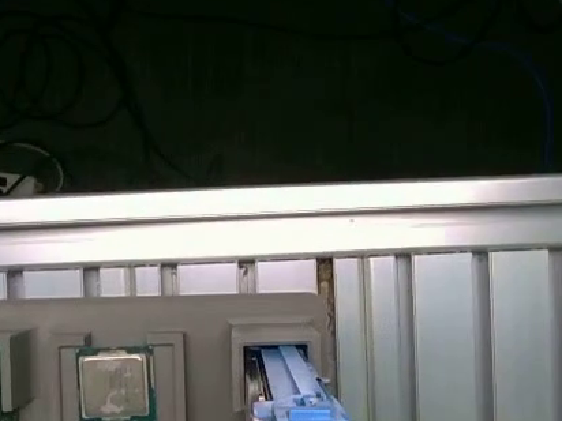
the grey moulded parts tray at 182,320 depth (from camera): 0.262 m
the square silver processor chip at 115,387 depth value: 0.245 m
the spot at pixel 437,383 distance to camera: 0.276 m
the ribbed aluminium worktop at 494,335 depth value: 0.280 m
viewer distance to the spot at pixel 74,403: 0.246 m
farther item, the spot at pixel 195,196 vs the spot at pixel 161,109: The spot at pixel 161,109
